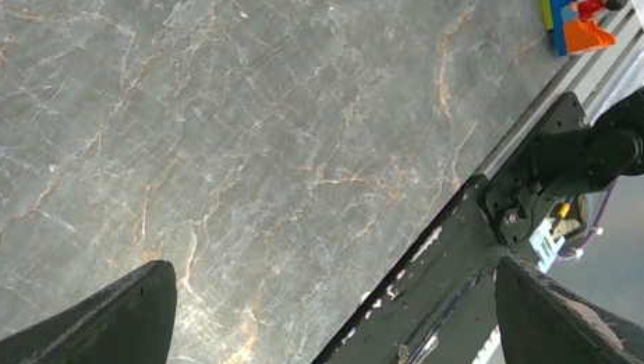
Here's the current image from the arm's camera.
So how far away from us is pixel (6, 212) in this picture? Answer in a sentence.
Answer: The distance from the camera to pixel (6, 212) comes out to 33.1 centimeters.
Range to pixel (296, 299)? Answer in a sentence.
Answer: The scene depth at pixel (296, 299) is 43.0 centimeters.
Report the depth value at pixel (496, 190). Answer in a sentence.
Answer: From the viewpoint of this photo, pixel (496, 190) is 55.6 centimeters away.
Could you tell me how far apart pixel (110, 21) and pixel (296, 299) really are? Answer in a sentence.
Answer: Measured point to point, pixel (110, 21) and pixel (296, 299) are 22.0 centimeters apart.
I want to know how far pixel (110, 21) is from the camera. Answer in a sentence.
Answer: The estimated depth of pixel (110, 21) from the camera is 37.5 centimeters.
